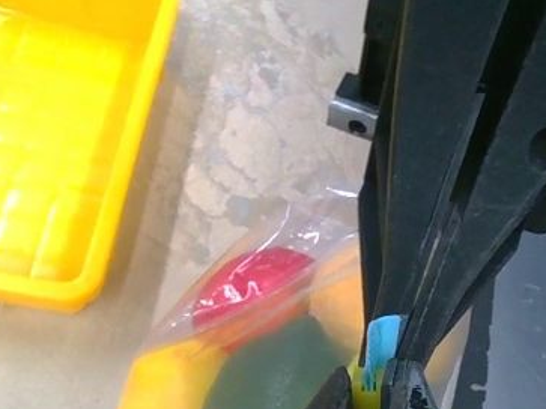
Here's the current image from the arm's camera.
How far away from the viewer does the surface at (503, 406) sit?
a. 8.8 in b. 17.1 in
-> b
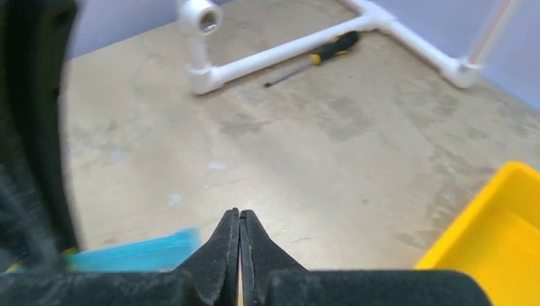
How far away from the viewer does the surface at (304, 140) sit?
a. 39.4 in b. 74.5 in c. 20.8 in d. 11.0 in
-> c
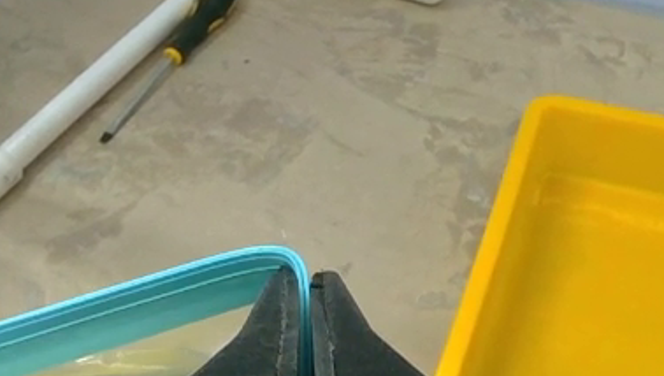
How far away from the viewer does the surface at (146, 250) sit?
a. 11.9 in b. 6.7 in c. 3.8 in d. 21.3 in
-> d
